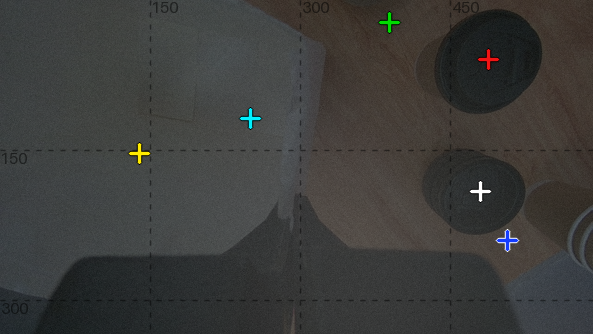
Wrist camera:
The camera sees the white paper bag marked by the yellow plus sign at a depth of 345 millimeters.
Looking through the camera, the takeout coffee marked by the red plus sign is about 256 millimeters away.
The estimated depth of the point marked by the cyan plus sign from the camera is 357 millimeters.
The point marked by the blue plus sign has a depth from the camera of 423 millimeters.
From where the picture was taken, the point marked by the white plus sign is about 344 millimeters away.
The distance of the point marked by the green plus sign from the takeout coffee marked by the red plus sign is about 126 millimeters.
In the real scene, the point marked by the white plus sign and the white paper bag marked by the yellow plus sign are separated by 398 millimeters, point to point.
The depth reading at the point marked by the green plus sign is 340 millimeters.
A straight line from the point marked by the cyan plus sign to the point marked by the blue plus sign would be 398 millimeters long.
